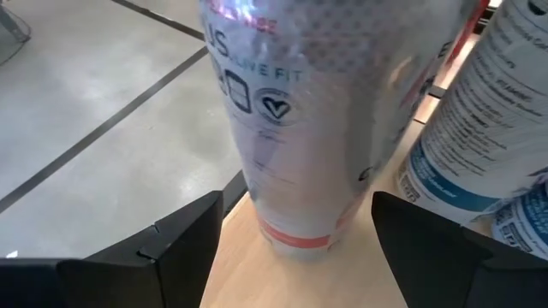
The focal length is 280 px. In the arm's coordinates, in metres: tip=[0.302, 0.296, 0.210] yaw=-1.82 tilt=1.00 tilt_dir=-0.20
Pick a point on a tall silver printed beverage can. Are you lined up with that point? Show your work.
Tall silver printed beverage can: pixel (318, 137)
Where the gripper would land, going straight down: (301, 232)
Error right in the picture ≈ 0.005 m
Error up in the picture ≈ -0.006 m (measured in the arm's xy plane; from this camera angle, the point appears above the landing spot)
Picture right, in the arm's axes = (cos(yaw), sin(yaw)) = (cos(-1.82), sin(-1.82)) = (-0.247, -0.969)
Picture up, in the arm's axes = (-sin(yaw), cos(yaw)) = (0.969, -0.247)
Move = error right × picture right + error up × picture up = 0.005 × (-0.247, -0.969) + (-0.006) × (0.969, -0.247) = (-0.007, -0.003) m
New position = tip + move = (0.302, 0.296) + (-0.007, -0.003) = (0.295, 0.293) m
Length of the move = √((-0.007)² + (-0.003)²) = 0.008 m
Lined up (within 0.02 m)? 0.008 < 0.02, so yes
